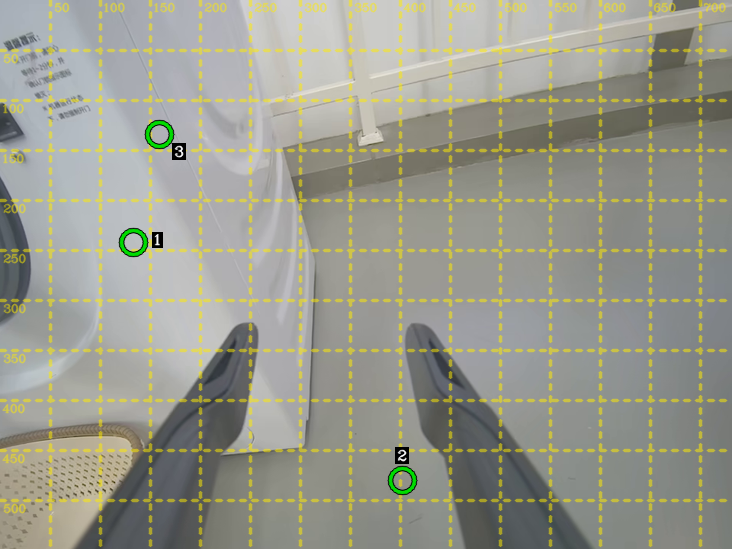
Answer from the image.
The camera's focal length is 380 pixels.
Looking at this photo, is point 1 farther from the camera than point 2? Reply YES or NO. NO.
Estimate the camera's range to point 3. About 0.235 metres.
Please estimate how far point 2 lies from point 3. About 0.430 metres.
